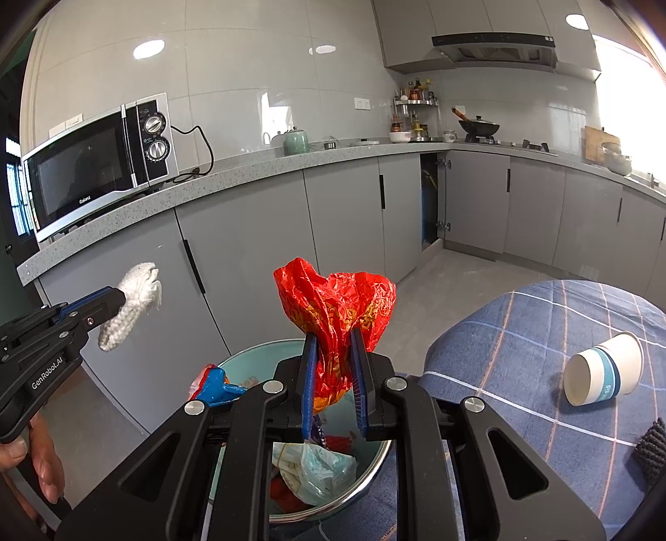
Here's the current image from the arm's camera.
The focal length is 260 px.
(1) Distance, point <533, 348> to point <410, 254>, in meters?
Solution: roughly 1.209 meters
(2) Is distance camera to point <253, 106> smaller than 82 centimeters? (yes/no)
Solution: no
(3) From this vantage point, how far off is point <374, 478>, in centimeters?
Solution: roughly 14.7 centimeters
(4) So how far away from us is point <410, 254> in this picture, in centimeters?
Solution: roughly 138.0 centimeters
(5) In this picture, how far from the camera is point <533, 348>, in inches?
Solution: roughly 8.1 inches
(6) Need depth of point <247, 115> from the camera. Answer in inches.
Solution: roughly 42.1 inches
